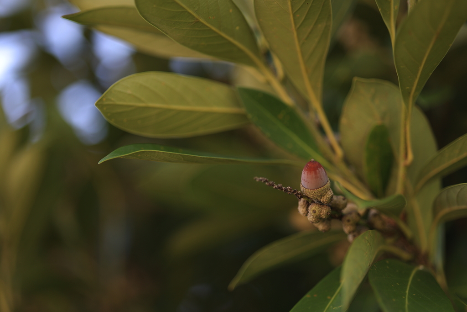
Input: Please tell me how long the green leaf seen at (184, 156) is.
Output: 9.9 cm
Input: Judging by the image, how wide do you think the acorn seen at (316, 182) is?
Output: 1.3 cm
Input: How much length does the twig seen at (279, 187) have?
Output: 2.4 cm
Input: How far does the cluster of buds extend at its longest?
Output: 6.7 cm
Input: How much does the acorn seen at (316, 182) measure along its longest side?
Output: 2.0 cm
